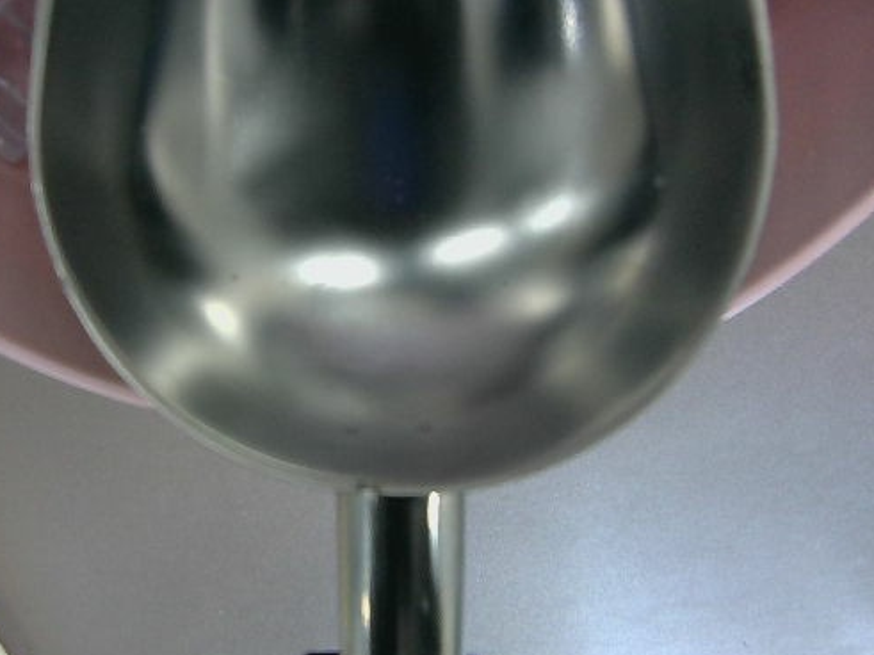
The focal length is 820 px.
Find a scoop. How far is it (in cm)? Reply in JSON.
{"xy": [403, 125], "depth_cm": 12.3}
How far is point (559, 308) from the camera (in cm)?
12.3
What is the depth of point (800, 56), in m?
0.14
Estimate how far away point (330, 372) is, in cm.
11.9
